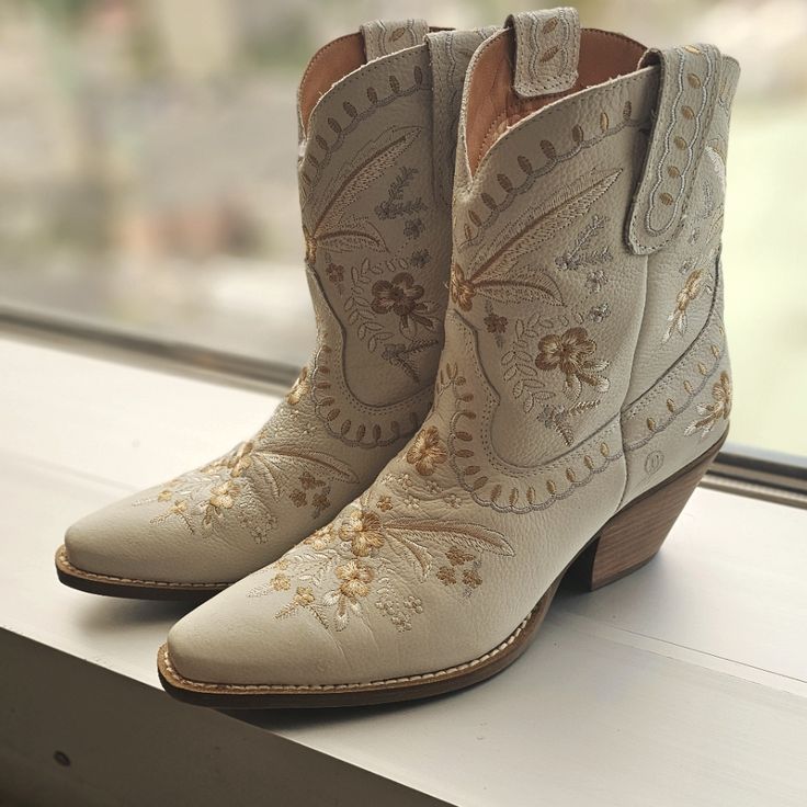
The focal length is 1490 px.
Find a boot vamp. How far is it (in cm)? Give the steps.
Pixel: (396, 579)
Edges: (175, 668), (623, 484)
Size in pixels = sqrt((623 - 175)^2 + (668 - 484)^2) = 484 px
Physical size ≈ 18.4 cm
Distance from the camera = focal length * physical size / size in pixels = 1490 * 18.4 / 484 = 56.6 cm
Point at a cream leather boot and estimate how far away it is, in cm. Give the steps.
Pixel: (521, 387)
Edges: (345, 700), (702, 47)
Size in pixels = sqrt((702 - 345)^2 + (700 - 47)^2) = 744 px
Physical size ≈ 27.9 cm
Distance from the camera = focal length * physical size / size in pixels = 1490 * 27.9 / 744 = 55.9 cm
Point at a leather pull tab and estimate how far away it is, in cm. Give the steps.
Pixel: (673, 141)
Edges: (647, 253), (697, 45)
Size in pixels = sqrt((697 - 647)^2 + (253 - 45)^2) = 214 px
Physical size ≈ 7.7 cm
Distance from the camera = focal length * physical size / size in pixels = 1490 * 7.7 / 214 = 53.6 cm
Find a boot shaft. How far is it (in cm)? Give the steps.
Pixel: (587, 254)
Edges: (569, 487), (595, 31)
Size in pixels = sqrt((595 - 569)^2 + (487 - 31)^2) = 457 px
Physical size ≈ 16.9 cm
Distance from the camera = focal length * physical size / size in pixels = 1490 * 16.9 / 457 = 55.1 cm
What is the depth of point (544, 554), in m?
0.578
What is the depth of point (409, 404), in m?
0.625
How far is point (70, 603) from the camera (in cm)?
65.2
